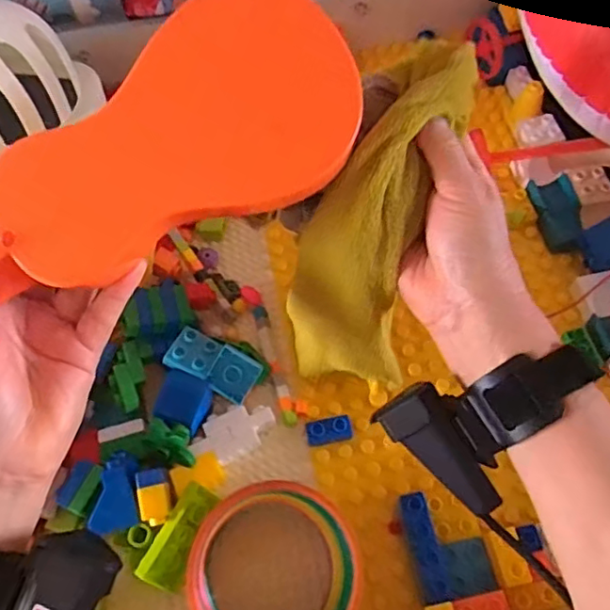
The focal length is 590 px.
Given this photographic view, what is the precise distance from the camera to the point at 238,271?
0.492m

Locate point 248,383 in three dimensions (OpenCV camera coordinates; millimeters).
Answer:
(-40, 56, 420)

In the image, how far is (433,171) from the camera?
0.313 m

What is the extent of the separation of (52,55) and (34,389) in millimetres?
262

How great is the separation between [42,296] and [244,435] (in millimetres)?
165

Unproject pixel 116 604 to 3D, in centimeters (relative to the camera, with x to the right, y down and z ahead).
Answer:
(-11.9, 18.9, 37.1)

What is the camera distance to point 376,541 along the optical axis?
0.383m

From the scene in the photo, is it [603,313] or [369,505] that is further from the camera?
[603,313]

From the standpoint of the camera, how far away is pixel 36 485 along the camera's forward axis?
0.295 m

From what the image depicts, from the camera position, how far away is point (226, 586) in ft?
1.232

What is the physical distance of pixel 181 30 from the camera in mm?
259

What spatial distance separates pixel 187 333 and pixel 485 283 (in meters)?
0.218

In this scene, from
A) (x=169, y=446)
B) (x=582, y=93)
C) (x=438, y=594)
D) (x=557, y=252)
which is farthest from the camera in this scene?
(x=557, y=252)

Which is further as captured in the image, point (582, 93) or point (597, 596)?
point (582, 93)

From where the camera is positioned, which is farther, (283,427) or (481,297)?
(283,427)

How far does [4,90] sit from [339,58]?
24.1 centimetres

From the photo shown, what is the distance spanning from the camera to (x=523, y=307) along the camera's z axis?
29.8 centimetres

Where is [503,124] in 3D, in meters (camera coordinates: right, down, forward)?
(0.187, -0.170, 0.556)

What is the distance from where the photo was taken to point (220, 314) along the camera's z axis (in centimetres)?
45.7

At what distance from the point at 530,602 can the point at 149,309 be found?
12.09 inches

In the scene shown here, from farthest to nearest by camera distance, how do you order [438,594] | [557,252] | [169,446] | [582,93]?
1. [557,252]
2. [582,93]
3. [169,446]
4. [438,594]

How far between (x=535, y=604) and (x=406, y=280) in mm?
206

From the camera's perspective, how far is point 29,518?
0.969 ft
